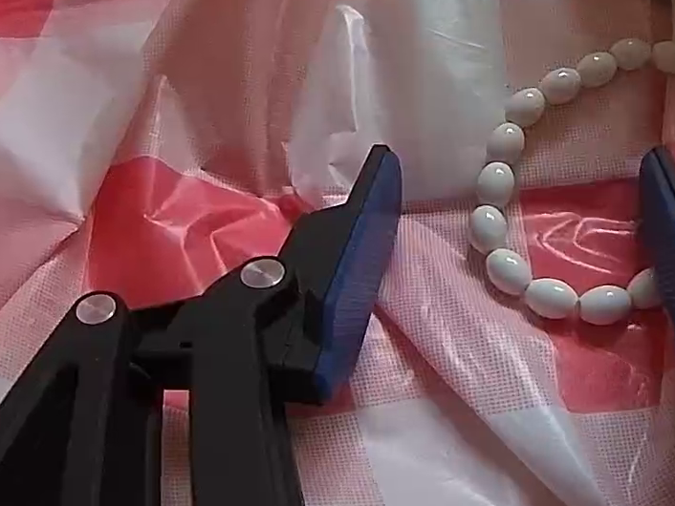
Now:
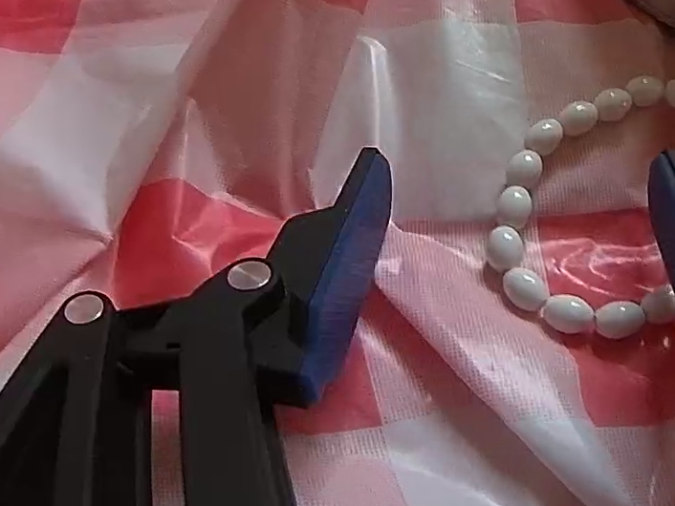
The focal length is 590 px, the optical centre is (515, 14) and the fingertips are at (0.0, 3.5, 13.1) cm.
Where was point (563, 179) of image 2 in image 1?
[547, 150]
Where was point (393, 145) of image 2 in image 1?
[371, 119]
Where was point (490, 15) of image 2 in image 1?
out of view
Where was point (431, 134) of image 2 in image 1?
[409, 106]
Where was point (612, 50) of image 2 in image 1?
[596, 11]
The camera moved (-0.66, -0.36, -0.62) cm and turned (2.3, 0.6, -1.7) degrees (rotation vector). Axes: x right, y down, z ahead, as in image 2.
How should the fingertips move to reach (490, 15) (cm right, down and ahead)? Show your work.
Same point in image 1: out of view, so can't triangulate
Depth ~ 15.9 cm
Right of the camera = (x - centre x) * depth / focal length = (490 - 515) * 15.9 / 590 = -0.7 cm
Down from the camera = (y - centre y) * depth / focal length = (15 - 14) * 15.9 / 590 = 0.0 cm
From the fingertips = (right, down, depth) - fingertips = (-0.7, 0.0, 15.9) - (0.0, 3.5, 13.1) = (-0.7, -3.5, 2.8) cm
Is that point where the fingertips would close? no
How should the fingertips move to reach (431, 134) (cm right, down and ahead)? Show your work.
Same point in image 1: (409, 106)
Lens distortion: small
With the camera's turn undone = (409, 106) rotated by (-2.3, -0.6, 1.7) degrees = (399, 127)
Shift in x = 399 - 431 = -32 px
Pixels from centre = 399 - 515 = -116 px
Depth = (focal length * move right - pixels from centre * move ahead) / shift = (590 * (-0.66) - (-116) * (-0.62)) / (-32) = (-389.4 - 71.92) / (-32) = -461.32 / (-32) = 14.4 cm
Right of the camera = (x - centre x) * depth / focal length = (431 - 515) * 14.4 / 590 = -2.1 cm
Down from the camera = (y - centre y) * depth / focal length = (134 - 14) * 14.4 / 590 = 2.9 cm
From the fingertips = (right, down, depth) - fingertips = (-2.1, 2.9, 14.4) - (0.0, 3.5, 13.1) = (-2.1, -0.6, 1.3) cm
Is that point where the fingertips would close? maybe
